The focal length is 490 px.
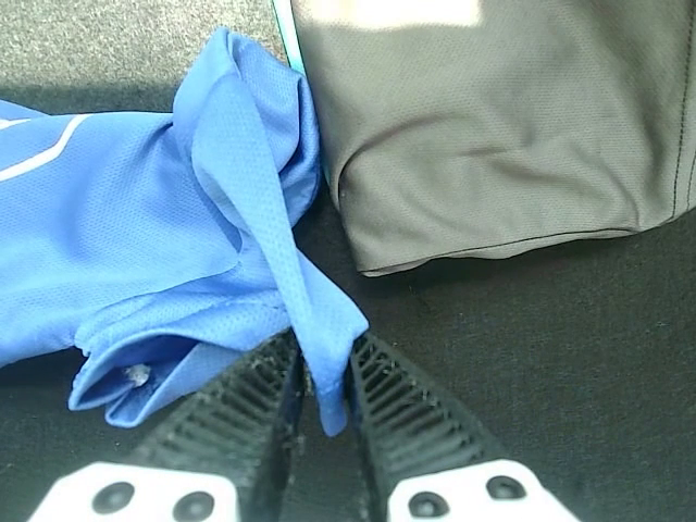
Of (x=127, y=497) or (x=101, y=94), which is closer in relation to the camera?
(x=127, y=497)

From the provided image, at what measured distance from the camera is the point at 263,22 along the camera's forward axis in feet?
0.72

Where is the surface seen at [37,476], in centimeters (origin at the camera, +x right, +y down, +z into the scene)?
(-17.0, 12.4, 27.4)

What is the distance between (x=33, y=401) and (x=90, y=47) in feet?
0.60

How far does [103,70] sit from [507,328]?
229mm

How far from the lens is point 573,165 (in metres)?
0.20

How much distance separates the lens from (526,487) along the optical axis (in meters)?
0.08

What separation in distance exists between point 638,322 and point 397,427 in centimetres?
20.8

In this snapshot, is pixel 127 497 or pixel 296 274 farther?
pixel 296 274

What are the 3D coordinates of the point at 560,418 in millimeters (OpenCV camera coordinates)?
(115, 86, 261)

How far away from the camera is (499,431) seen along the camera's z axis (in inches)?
10.37

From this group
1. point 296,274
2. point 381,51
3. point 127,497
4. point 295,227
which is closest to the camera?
point 127,497

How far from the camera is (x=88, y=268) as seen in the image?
0.18 meters

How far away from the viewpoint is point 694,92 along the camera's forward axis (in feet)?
0.62

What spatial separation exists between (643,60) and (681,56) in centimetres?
1.3

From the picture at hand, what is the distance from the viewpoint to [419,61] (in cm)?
18.2

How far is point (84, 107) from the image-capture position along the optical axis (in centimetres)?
22.9

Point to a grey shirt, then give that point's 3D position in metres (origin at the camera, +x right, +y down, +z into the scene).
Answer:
(489, 131), at (0.056, -0.046, 0.187)
